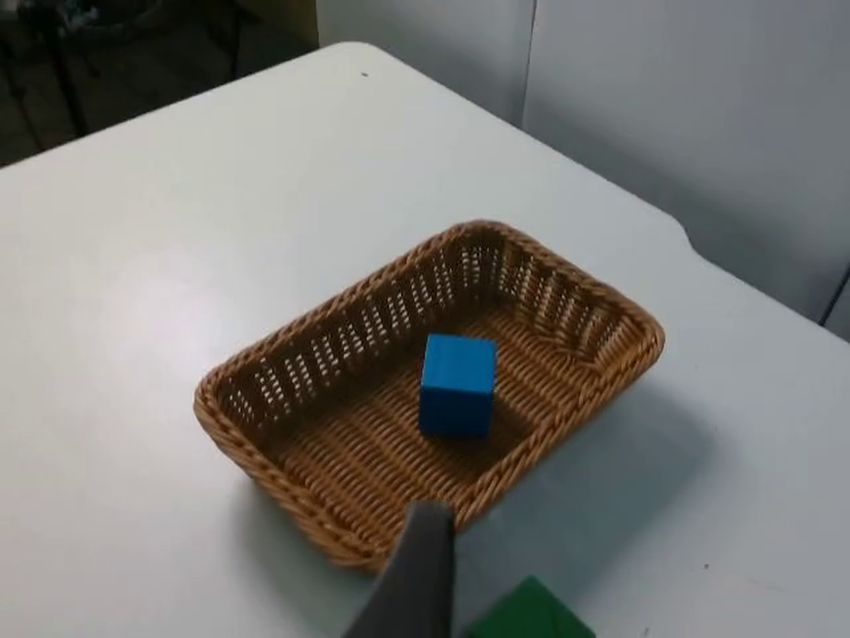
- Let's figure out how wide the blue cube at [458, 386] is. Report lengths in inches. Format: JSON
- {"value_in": 2.0}
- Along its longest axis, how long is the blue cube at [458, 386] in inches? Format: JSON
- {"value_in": 2.8}
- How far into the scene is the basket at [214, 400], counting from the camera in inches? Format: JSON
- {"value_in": 20.5}
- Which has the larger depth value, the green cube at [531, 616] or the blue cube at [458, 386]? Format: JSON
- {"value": "blue cube"}
